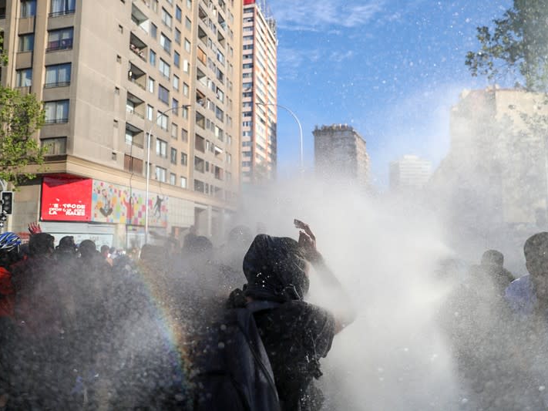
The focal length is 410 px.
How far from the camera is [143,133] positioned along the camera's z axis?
27224 mm

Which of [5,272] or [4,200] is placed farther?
[4,200]

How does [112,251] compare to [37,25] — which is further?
[37,25]

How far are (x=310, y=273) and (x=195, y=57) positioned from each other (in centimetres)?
3670

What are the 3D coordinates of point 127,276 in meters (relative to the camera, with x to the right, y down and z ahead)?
(-0.78, 0.38, 2.20)

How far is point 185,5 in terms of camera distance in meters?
34.1

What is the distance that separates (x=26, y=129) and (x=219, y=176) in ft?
77.9

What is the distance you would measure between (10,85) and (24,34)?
9.94 ft

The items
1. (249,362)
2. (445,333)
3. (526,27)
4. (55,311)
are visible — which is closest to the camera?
(249,362)

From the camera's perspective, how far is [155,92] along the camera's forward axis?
1134 inches

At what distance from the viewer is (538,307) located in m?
2.55

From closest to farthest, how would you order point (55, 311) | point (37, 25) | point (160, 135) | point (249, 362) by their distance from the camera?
point (249, 362) → point (55, 311) → point (37, 25) → point (160, 135)

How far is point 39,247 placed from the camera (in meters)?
3.33

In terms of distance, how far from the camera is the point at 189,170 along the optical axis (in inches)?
1353

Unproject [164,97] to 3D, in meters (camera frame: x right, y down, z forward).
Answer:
(-8.04, -7.93, 30.39)

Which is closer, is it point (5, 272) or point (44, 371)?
point (44, 371)

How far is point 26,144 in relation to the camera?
18.0 metres

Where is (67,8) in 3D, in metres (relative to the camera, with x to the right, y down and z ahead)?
(-10.98, -10.49, 22.05)

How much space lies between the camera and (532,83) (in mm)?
14885

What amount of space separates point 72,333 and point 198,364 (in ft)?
2.09

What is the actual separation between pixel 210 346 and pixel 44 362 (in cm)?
71

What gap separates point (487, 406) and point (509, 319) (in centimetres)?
72

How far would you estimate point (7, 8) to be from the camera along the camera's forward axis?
73.3ft
